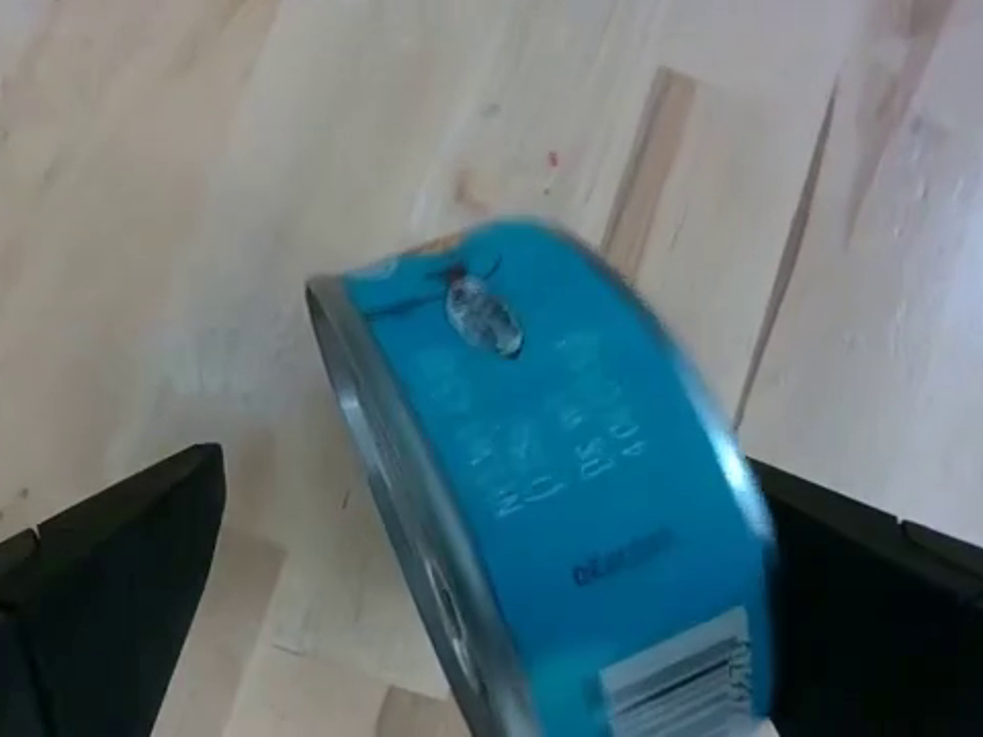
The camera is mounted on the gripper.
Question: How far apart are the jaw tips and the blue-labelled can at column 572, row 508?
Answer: around 45 millimetres

